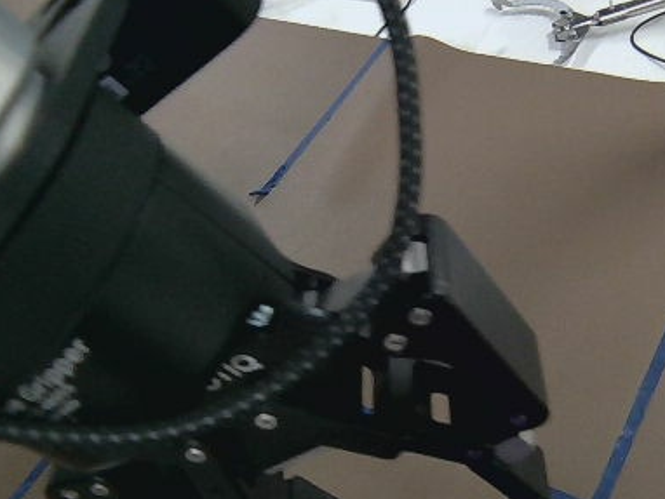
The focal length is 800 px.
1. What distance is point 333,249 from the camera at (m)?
approximately 0.714 m
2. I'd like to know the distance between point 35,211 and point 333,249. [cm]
approximately 54.2 cm
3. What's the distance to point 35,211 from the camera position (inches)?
approximately 6.9 in
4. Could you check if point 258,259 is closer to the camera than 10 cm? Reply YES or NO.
NO
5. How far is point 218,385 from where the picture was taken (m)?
approximately 0.209 m
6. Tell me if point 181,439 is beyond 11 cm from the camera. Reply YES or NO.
YES
